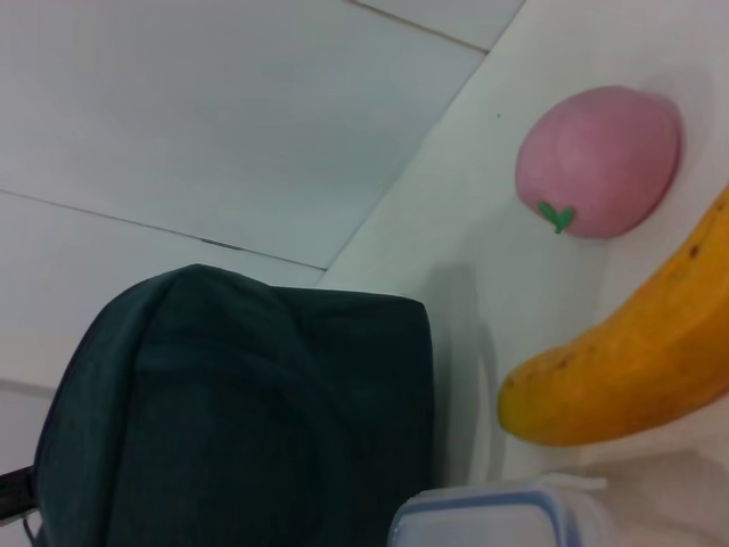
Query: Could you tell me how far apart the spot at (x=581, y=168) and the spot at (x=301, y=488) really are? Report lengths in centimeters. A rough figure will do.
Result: 19
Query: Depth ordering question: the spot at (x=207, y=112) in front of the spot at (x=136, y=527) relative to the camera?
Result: no
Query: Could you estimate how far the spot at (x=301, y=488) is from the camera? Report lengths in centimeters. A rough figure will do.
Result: 32
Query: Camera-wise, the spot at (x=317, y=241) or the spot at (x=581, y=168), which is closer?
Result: spot at (x=581, y=168)
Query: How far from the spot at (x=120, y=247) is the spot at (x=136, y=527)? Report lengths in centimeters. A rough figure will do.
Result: 56
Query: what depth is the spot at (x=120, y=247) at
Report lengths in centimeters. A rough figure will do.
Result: 81
